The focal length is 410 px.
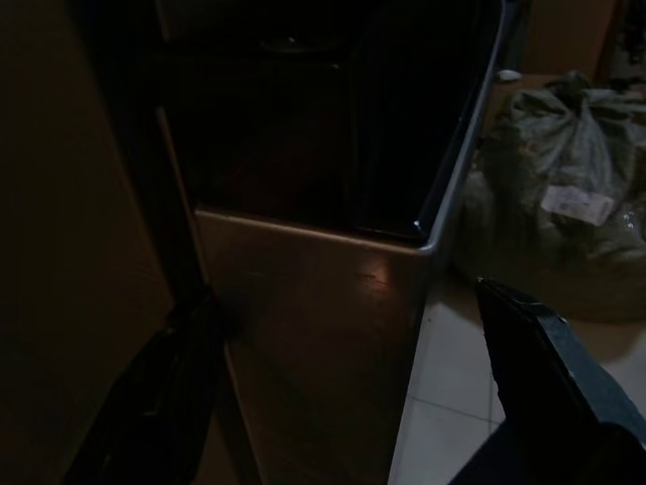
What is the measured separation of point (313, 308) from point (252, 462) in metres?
0.11

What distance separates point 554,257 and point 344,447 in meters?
0.95

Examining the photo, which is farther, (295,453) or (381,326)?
(295,453)

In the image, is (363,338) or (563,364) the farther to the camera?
(363,338)

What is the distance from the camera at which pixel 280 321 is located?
0.348 ft

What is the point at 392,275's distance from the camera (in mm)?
88

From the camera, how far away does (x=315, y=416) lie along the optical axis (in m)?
0.13

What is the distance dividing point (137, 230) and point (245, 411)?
0.247 feet

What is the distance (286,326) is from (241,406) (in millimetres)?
49

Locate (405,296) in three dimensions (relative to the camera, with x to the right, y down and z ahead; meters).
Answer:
(0.018, 0.012, 0.091)

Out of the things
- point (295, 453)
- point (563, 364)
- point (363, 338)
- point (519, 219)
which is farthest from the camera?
point (519, 219)

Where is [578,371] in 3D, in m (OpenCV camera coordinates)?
(0.045, 0.023, 0.072)

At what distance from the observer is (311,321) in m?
0.10

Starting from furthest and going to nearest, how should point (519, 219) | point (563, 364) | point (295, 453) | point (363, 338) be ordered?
1. point (519, 219)
2. point (295, 453)
3. point (363, 338)
4. point (563, 364)

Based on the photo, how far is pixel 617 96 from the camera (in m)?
0.99

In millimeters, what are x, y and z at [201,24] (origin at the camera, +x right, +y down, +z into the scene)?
(-27, -47, 87)

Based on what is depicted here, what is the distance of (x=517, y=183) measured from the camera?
0.95m

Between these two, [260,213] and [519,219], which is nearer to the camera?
[260,213]

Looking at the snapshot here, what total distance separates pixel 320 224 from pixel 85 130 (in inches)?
2.05

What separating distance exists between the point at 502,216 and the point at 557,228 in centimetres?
12.1

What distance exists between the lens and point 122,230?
0.342 ft

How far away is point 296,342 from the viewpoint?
0.358 feet

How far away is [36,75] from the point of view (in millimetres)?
78
